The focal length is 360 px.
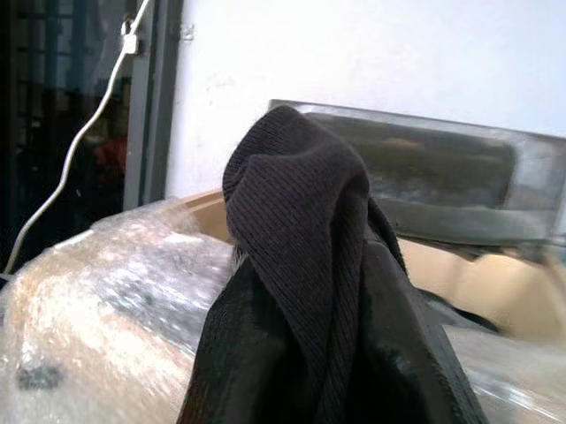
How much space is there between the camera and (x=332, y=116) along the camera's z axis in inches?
22.89

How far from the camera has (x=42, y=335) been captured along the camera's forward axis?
0.957 ft

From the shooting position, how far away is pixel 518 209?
46.9 centimetres

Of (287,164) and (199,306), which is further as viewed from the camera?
(199,306)

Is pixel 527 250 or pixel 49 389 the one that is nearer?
pixel 49 389

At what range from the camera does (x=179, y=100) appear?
851mm

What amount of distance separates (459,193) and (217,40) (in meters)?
0.589

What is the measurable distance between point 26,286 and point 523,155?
0.570 meters

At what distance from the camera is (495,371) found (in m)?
0.232

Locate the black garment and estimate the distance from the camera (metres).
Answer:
(309, 292), 0.058 metres

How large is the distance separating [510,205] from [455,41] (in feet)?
0.963

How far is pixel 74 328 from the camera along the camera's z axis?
28.4cm

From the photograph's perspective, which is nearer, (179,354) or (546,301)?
(179,354)

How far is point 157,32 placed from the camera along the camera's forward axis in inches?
30.35

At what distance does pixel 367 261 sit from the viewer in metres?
0.068

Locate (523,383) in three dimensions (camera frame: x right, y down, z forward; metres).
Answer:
(0.151, 0.111, 0.225)

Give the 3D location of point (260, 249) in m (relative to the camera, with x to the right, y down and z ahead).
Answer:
(-0.004, 0.007, 0.060)

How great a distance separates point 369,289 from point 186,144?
851 millimetres
